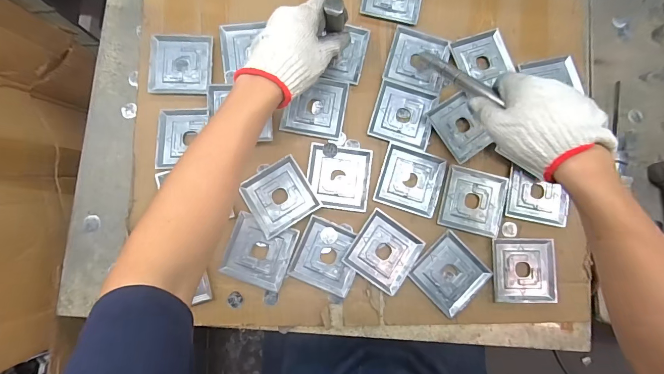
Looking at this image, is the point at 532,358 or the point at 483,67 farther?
the point at 532,358

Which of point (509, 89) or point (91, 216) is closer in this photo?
point (509, 89)

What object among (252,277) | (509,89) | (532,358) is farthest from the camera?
(532,358)

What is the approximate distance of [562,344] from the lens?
467 millimetres

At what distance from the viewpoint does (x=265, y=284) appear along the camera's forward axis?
459 mm

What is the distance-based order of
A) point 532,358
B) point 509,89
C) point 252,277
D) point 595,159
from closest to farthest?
point 595,159 → point 509,89 → point 252,277 → point 532,358

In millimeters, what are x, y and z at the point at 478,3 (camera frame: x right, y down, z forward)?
(235, -293, 514)

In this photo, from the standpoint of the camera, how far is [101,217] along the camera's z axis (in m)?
0.47

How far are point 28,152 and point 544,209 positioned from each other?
0.81 metres

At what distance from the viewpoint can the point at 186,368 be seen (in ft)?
0.81

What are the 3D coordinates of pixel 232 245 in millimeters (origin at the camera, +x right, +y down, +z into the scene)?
(-141, 82, 460)

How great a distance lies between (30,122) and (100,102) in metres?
0.16

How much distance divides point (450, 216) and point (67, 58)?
700 mm

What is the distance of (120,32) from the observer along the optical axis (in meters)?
0.49

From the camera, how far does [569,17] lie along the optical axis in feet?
1.70

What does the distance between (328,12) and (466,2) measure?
275 millimetres

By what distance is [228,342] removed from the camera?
1.11m

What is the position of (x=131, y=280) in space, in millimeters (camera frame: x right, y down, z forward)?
(-152, 71, 249)

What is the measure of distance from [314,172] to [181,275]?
24.4 centimetres

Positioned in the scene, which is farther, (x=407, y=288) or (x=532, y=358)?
(x=532, y=358)

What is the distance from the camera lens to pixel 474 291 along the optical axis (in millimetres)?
460

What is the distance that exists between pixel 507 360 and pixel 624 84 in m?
1.02

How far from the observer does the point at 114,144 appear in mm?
475
